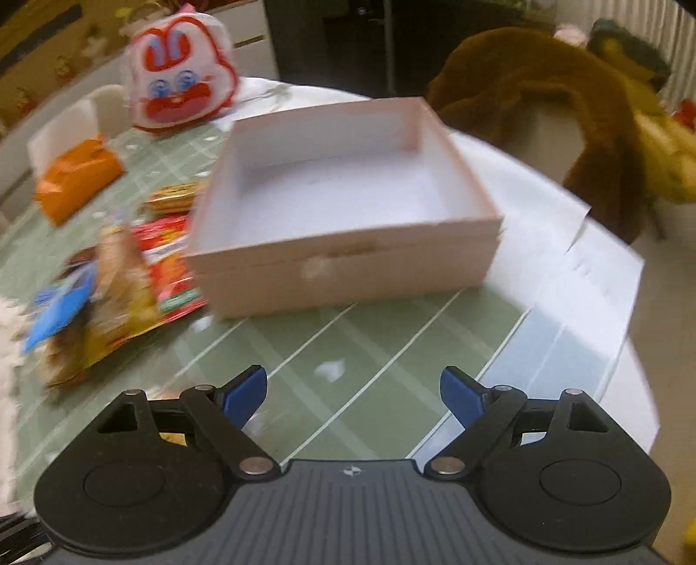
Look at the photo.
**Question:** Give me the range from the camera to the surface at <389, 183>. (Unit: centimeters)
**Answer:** ~30.6 cm.

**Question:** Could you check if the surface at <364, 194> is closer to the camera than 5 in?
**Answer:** No.

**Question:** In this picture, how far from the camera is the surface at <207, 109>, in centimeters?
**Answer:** ~44.3 cm.

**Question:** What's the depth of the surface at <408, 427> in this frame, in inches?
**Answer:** ~7.1 in.

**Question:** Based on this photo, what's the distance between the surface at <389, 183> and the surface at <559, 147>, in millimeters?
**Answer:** ~409 mm.

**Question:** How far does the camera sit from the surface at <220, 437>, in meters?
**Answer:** ~0.063 m.

